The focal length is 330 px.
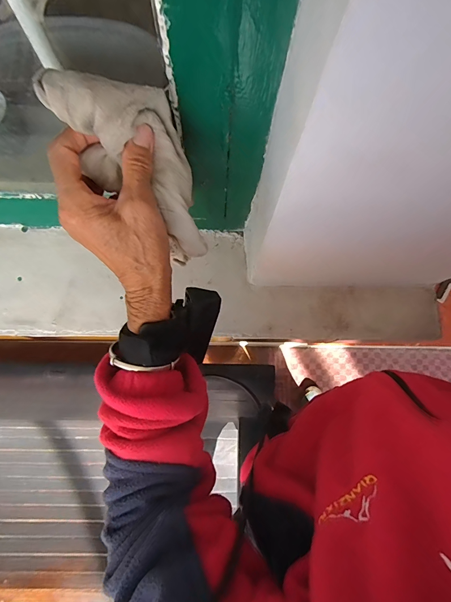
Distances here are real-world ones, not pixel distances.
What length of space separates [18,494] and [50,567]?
20.3 centimetres

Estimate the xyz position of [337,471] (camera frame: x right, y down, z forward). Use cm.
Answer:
(8.2, 12.4, 24.3)

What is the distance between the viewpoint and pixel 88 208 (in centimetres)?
22.5

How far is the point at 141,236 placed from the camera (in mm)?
236

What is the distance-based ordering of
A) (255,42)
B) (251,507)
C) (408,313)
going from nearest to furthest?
(255,42) < (251,507) < (408,313)

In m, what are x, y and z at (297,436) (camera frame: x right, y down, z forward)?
(0.069, 0.131, 0.324)

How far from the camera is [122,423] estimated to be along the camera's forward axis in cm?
26.0

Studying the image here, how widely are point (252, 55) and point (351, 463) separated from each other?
0.949 ft

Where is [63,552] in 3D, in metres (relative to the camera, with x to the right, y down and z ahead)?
(-0.423, 0.658, 0.875)

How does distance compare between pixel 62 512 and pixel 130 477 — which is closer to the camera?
pixel 130 477

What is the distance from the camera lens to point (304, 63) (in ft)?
0.758

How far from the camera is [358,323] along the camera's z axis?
0.484 m

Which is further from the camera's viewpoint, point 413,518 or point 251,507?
point 251,507

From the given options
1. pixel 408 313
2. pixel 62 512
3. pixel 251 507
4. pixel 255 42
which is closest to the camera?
pixel 255 42

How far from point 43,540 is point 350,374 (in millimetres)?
1126

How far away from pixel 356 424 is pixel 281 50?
0.918ft

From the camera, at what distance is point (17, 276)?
1.547 feet

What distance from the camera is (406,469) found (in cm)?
20.8

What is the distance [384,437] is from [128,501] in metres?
0.202

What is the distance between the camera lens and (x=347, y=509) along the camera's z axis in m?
0.206

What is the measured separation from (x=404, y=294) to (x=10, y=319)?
0.555 meters

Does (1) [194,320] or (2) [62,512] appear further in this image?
(2) [62,512]

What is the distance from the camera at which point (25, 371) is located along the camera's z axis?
1.575 feet
